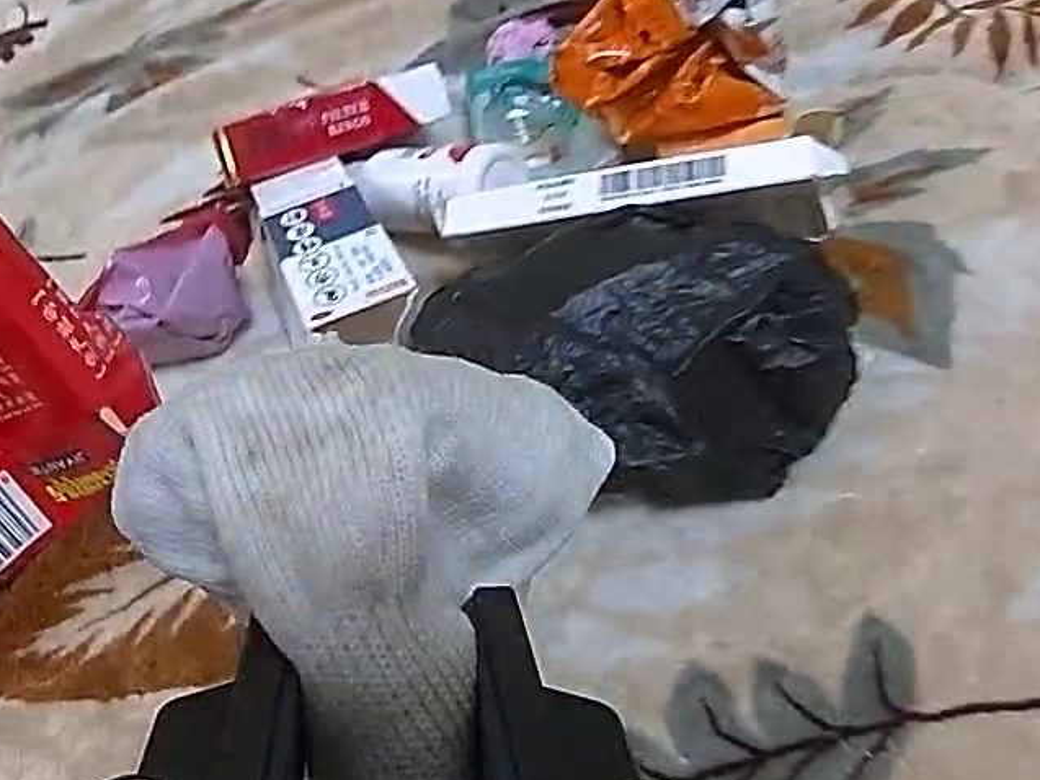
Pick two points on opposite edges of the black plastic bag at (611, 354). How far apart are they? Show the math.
True span: about 12.2 cm
Edges: (405, 338), (856, 374)
Span in the image = sqrt((856 - 405)^2 + (374 - 338)^2) = 452 px
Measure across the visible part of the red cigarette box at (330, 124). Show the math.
True span: about 8.9 cm
Edges: (217, 155), (448, 93)
Span in the image = sqrt((448 - 217)^2 + (155 - 93)^2) = 239 px
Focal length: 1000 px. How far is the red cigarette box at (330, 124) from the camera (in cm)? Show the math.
Depth = focal length * true span / span in the image = 1000 * 8.9 / 239 = 37.2 cm
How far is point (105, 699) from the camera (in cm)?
25.3
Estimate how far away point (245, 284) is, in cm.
36.6
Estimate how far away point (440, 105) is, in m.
0.362
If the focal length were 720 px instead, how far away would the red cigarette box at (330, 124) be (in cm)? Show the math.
Depth = focal length * true span / span in the image = 720 * 8.9 / 239 = 26.8 cm
